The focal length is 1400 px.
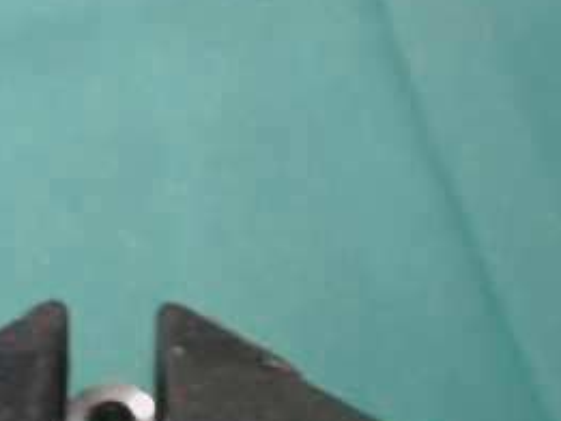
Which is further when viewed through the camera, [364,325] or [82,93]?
[82,93]

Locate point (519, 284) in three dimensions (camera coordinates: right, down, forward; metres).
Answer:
(0.047, 0.015, 0.282)

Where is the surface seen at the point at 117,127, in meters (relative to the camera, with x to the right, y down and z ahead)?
(-0.035, -0.018, 0.302)

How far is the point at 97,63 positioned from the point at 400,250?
0.08 m

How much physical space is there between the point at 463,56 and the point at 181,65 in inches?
2.42

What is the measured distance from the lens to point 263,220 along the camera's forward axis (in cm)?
28.9

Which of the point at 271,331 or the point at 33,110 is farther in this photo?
the point at 33,110

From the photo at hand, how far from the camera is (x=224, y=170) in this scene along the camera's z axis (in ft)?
0.97

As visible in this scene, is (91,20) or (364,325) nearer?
(364,325)

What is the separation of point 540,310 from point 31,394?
175mm

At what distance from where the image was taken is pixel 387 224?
29.0 cm

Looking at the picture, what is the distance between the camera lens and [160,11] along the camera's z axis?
321 mm

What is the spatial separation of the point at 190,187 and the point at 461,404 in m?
0.07

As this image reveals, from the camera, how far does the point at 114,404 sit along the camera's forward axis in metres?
0.15

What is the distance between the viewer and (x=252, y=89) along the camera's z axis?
1.013 ft

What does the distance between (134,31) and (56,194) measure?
4.7 centimetres

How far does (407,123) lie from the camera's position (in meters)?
0.30

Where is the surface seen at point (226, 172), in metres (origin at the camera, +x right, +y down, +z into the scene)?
(-0.011, -0.008, 0.296)

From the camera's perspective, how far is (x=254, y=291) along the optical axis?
280mm

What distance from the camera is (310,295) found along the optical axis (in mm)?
280

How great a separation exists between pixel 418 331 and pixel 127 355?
2.22 inches
